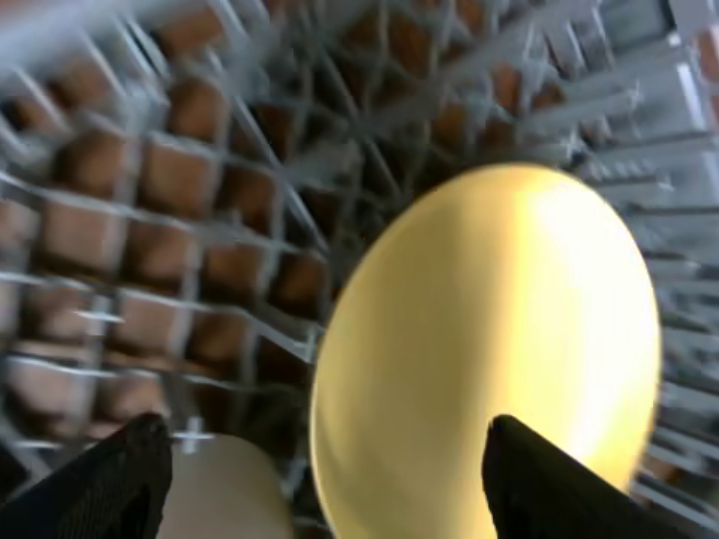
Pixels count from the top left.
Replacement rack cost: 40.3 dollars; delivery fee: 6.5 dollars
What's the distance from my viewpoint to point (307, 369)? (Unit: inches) about 10.6 in
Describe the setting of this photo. a wire dish rack
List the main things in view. yellow plate, wire rack, pale rounded object, dark gripper fingers
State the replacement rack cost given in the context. 40.3 dollars
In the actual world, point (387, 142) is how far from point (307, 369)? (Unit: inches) about 5.4 in
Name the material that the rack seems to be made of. metal or coated wire
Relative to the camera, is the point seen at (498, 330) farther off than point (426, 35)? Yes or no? no
